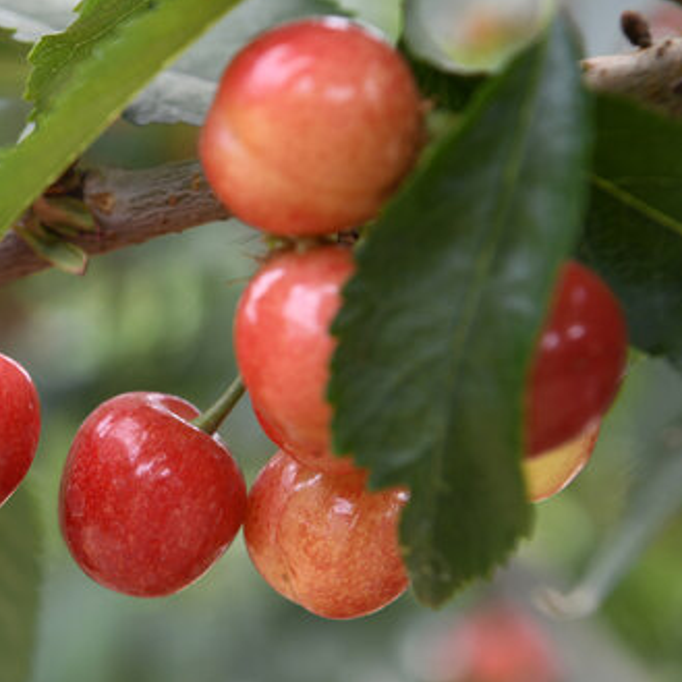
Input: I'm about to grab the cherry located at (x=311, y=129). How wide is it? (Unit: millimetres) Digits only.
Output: 22
